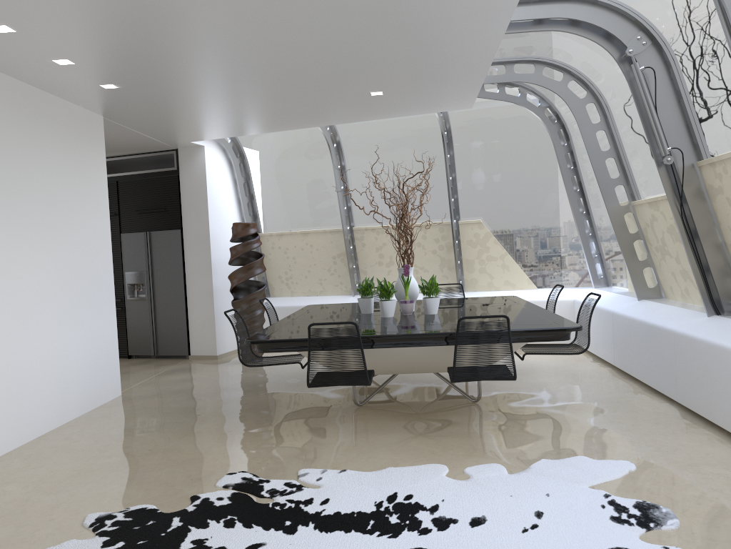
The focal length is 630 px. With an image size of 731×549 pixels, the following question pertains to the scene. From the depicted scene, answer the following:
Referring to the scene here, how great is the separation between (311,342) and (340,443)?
0.82 metres

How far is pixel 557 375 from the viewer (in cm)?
649

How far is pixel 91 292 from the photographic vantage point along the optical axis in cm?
614

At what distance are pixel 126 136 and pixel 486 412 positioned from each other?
17.5 ft

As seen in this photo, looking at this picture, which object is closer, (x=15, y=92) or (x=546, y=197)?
(x=15, y=92)

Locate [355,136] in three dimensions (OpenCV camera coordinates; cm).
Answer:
(-13, -190, 871)

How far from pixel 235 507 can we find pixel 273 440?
1265 mm

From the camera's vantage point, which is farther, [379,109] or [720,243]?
[379,109]

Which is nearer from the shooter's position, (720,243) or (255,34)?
(255,34)

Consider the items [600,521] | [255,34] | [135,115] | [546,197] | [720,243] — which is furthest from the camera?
[546,197]

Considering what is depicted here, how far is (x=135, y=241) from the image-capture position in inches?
353

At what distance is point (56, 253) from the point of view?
5.55 m

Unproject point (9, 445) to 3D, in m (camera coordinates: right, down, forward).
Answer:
(-2.70, 1.30, 4.80)

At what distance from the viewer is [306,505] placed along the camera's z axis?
136 inches

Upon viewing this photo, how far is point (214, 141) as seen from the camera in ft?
28.8

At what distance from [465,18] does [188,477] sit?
3.51 meters

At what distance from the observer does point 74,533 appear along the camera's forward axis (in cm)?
326

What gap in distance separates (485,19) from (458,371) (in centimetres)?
247

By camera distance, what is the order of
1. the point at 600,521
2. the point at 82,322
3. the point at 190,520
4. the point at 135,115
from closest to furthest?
the point at 600,521 < the point at 190,520 < the point at 82,322 < the point at 135,115

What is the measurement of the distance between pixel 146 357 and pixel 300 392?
3.75 metres

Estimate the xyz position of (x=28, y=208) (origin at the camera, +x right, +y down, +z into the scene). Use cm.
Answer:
(-276, -54, 519)

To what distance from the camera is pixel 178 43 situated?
4471 mm

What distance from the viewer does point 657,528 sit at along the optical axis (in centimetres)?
297
